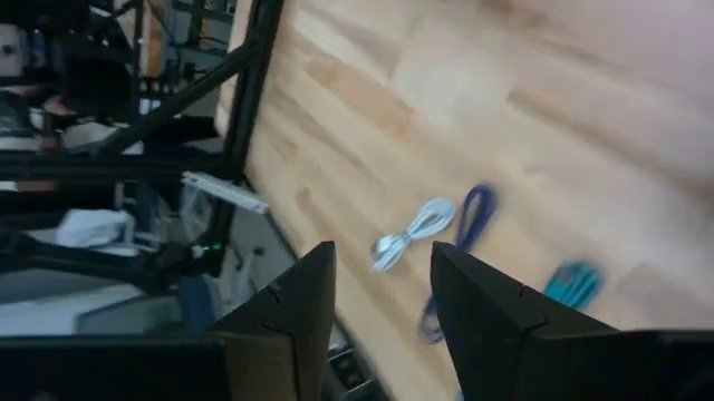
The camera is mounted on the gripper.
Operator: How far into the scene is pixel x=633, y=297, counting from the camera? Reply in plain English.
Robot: That's 22.3 centimetres.
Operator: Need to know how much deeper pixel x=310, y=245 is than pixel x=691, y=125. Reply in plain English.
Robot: Close to 31.4 centimetres.
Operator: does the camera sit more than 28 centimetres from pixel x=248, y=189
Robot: Yes
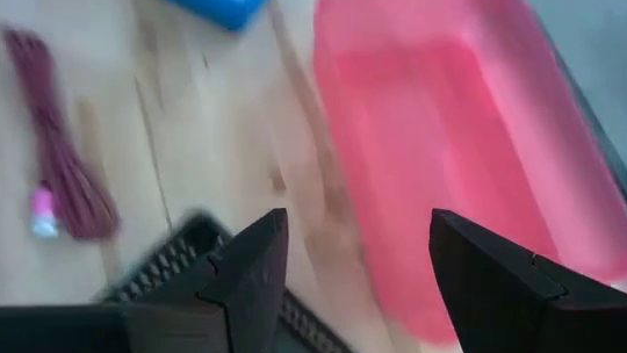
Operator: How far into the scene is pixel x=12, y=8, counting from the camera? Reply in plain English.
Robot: That's 29.8 centimetres.
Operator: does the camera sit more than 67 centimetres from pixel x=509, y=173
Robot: No
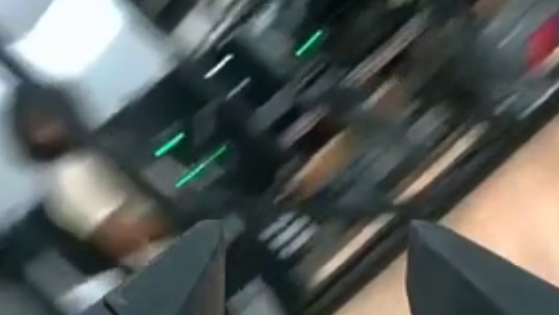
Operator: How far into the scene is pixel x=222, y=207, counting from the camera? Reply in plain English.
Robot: That's 79.1 centimetres.
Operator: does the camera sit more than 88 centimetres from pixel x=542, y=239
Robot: No
